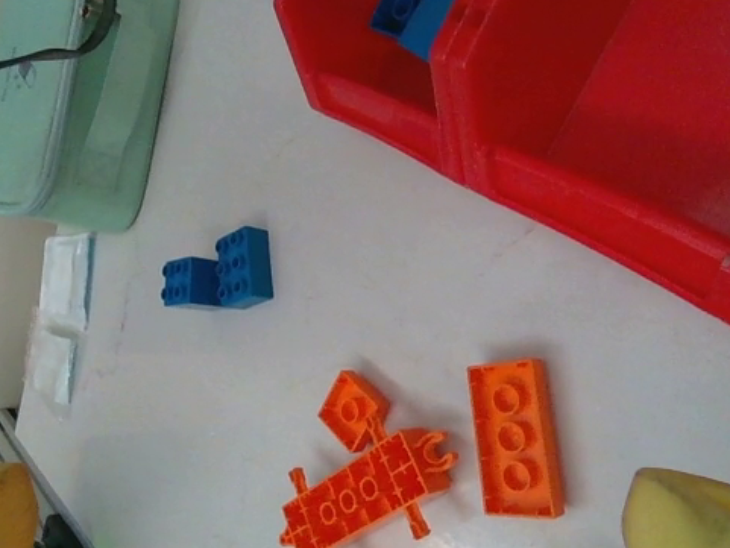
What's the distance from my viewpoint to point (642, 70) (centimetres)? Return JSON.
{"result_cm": 25.1}
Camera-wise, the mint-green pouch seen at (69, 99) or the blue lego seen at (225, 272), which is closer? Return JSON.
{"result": "blue lego"}
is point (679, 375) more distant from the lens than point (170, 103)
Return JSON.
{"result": false}
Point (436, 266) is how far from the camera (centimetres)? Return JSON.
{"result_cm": 30.7}
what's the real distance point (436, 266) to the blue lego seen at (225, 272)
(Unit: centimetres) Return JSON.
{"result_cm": 15.2}
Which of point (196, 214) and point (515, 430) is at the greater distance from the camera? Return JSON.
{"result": "point (196, 214)"}
